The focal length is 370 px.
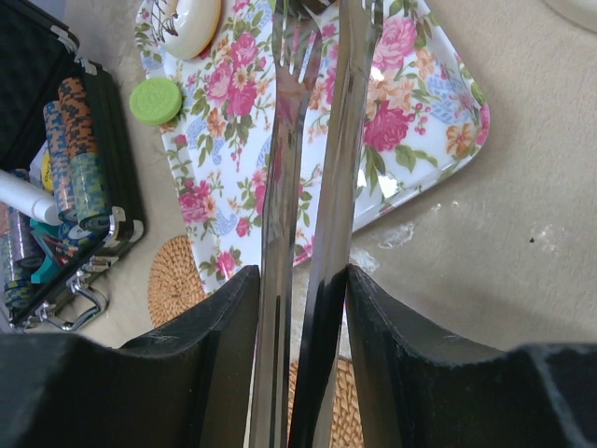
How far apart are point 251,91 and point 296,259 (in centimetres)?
12.9

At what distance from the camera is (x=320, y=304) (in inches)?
5.18

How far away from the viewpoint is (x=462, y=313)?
174 millimetres

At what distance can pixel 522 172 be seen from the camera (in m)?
0.16

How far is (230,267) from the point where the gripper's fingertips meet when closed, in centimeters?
13.2

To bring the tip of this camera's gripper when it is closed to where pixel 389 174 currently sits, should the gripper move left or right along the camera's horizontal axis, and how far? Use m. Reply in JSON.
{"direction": "right", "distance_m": 0.046}

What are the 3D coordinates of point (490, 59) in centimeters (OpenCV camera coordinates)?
(8.7, -8.0, 17.1)

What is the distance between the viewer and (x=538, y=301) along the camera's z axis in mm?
155

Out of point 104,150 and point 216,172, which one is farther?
point 104,150

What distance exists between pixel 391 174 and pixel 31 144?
48.0 centimetres

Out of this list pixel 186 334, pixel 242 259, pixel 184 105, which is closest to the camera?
pixel 186 334

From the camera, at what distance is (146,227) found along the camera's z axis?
0.35 m

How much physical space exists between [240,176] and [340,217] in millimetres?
147

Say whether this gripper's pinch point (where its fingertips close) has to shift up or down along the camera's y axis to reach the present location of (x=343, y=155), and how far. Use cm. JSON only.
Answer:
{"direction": "up", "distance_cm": 4.6}

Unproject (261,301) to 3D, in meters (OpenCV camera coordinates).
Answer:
(-0.017, 0.028, 0.141)

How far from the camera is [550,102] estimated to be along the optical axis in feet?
0.51

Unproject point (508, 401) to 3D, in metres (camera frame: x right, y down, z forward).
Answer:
(0.020, 0.017, 0.036)

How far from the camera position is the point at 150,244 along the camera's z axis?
13.43 inches

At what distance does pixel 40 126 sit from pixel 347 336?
45.6 centimetres

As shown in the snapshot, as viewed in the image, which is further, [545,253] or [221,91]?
[221,91]

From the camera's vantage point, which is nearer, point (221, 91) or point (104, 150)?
point (221, 91)

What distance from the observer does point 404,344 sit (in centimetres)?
7.0

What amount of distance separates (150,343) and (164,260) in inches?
10.39

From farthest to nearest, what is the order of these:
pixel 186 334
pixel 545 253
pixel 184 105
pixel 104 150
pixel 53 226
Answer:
pixel 53 226, pixel 104 150, pixel 184 105, pixel 545 253, pixel 186 334

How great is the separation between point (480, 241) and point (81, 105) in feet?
1.25

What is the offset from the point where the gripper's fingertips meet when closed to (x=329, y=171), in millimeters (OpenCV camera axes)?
(11, -40, -9)

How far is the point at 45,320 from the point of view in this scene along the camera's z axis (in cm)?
41.9
